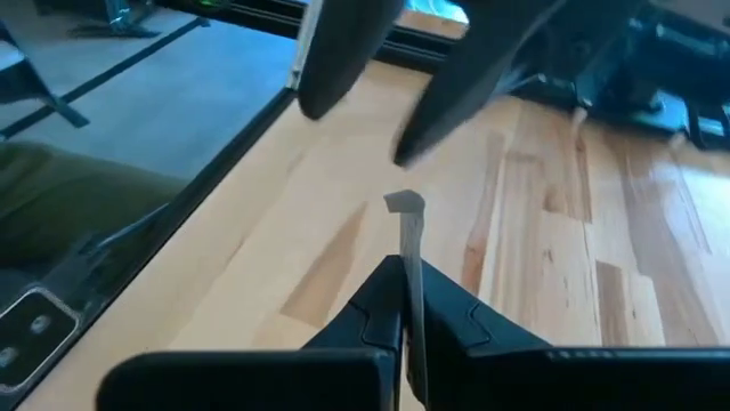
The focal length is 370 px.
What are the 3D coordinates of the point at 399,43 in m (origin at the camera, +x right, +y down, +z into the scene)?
(0.038, -0.213, 0.484)

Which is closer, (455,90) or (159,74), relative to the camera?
(455,90)

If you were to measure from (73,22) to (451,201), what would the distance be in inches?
102.99

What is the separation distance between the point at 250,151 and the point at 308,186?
7.2 centimetres

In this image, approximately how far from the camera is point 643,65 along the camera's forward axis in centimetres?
38.5

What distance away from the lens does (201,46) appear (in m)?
1.987

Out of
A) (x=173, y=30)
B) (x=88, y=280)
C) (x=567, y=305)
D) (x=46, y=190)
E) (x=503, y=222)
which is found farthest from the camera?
(x=173, y=30)

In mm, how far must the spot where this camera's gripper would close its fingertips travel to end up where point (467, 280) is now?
180

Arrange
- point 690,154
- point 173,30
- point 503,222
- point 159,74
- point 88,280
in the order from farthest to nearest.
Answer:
point 173,30 > point 159,74 > point 690,154 > point 503,222 > point 88,280

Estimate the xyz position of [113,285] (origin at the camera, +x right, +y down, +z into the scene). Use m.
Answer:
(-0.172, 0.054, 0.243)

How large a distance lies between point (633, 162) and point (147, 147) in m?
1.544

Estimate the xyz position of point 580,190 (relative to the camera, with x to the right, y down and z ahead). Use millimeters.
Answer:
(202, -15, 354)

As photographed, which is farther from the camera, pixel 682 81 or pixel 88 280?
pixel 682 81

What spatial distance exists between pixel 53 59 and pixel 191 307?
2205 mm

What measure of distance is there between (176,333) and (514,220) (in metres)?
0.272

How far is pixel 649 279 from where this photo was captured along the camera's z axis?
0.291 metres

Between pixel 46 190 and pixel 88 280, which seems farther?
pixel 46 190

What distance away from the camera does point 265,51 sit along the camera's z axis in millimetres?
2005

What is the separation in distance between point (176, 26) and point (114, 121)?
92.5cm

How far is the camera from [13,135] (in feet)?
4.582

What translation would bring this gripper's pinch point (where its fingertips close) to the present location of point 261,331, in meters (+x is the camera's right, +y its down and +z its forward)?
(-0.080, 0.062, 0.125)

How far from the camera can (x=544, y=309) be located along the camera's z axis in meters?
0.264

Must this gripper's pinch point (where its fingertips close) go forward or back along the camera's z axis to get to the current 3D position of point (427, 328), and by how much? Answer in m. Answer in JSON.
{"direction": "back", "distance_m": 0.031}

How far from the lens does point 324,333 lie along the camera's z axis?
0.204 ft

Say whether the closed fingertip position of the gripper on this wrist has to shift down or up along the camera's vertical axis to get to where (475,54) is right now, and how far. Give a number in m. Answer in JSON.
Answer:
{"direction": "up", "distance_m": 0.053}

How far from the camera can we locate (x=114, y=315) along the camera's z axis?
0.762ft

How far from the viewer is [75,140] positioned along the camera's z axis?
4.608ft
